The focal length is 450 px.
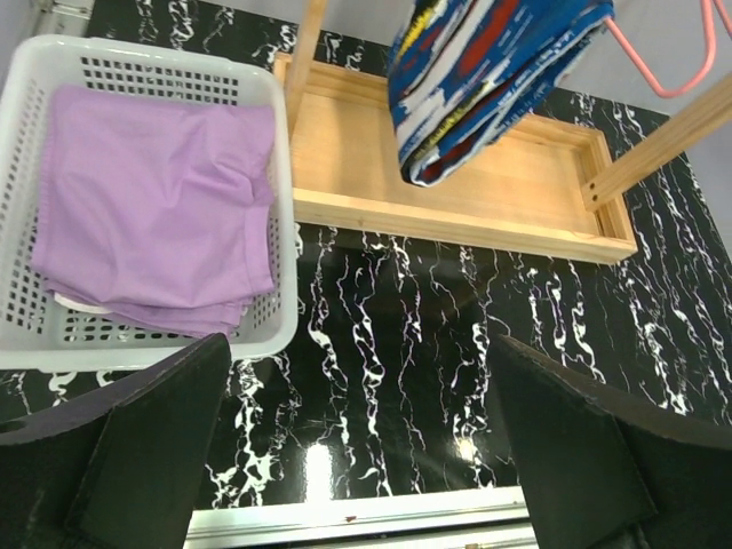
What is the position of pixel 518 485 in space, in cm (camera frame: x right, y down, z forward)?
(18.2, 24.9, 53.1)

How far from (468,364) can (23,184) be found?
0.524 m

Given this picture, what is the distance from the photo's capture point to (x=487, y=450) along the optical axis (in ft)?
1.766

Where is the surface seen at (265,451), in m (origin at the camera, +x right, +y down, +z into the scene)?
(-0.106, 0.180, 0.464)

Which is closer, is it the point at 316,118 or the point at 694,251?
the point at 316,118

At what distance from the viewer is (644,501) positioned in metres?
0.068

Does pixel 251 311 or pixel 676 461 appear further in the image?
pixel 251 311

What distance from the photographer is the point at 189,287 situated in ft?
1.414

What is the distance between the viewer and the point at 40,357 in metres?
0.342

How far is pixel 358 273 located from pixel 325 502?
268mm

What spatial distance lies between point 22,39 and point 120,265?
417mm

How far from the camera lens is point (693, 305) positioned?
2.455 feet

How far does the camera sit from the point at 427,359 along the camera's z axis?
1.836 ft

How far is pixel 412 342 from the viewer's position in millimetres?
563

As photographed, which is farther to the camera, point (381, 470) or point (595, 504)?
point (381, 470)

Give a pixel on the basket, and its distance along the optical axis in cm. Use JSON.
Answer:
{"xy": [275, 332], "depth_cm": 41.3}

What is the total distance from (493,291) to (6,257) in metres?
0.557

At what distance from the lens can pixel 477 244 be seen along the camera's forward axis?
650 mm
